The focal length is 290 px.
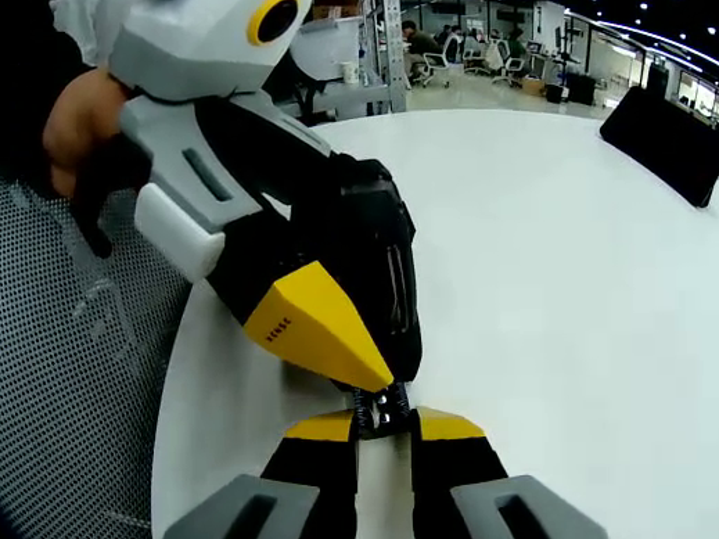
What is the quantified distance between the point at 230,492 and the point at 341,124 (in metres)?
0.46

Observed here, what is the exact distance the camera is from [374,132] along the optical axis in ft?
1.21

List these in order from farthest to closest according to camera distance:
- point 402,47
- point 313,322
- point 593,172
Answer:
point 402,47 → point 593,172 → point 313,322

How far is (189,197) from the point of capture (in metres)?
0.07

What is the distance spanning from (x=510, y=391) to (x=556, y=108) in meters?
4.00

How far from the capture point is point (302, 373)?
14.3cm

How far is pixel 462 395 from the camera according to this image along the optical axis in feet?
0.40

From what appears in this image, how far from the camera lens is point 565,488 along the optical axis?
0.08 metres

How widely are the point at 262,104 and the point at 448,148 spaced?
0.788 ft

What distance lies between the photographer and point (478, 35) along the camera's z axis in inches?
131.76

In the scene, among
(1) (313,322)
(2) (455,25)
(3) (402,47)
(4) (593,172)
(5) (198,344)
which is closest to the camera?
(1) (313,322)

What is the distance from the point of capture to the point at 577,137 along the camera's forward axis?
0.33m

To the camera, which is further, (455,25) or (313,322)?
(455,25)

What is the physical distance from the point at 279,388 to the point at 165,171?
4.47 inches

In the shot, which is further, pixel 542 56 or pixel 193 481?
pixel 542 56

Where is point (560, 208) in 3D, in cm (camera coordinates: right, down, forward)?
(17.3, -5.4, 20.9)

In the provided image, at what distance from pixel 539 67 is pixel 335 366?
16.745 ft

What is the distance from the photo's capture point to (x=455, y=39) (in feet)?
11.38

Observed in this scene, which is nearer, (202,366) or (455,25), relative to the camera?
(202,366)

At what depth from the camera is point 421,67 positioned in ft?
10.63

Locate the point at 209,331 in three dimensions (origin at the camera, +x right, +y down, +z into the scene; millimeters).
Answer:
(-97, 40, 169)

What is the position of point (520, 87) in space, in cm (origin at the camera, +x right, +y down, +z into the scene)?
(233.6, -272.1, 327.3)

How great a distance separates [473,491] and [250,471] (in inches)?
4.17
